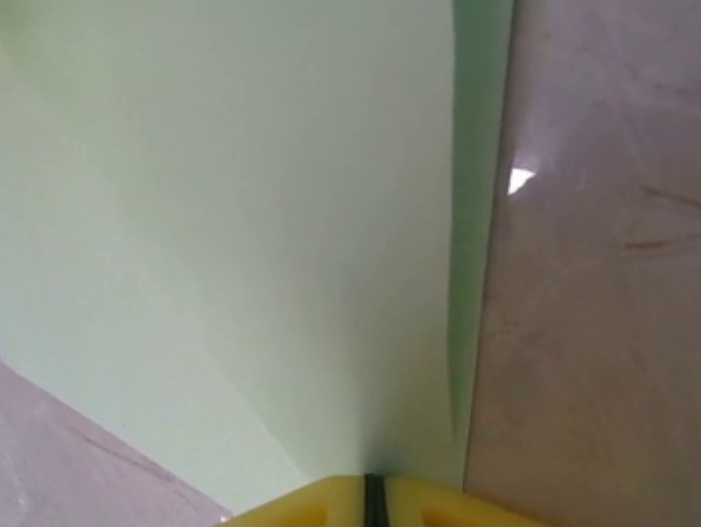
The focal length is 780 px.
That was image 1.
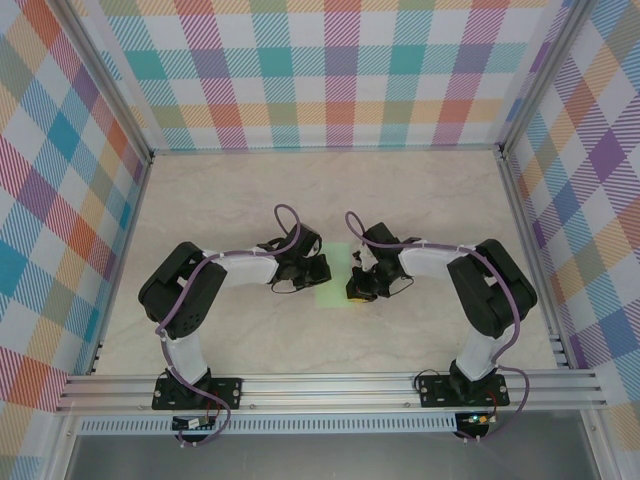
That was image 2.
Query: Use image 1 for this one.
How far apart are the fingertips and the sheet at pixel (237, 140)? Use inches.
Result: 1.9 inches
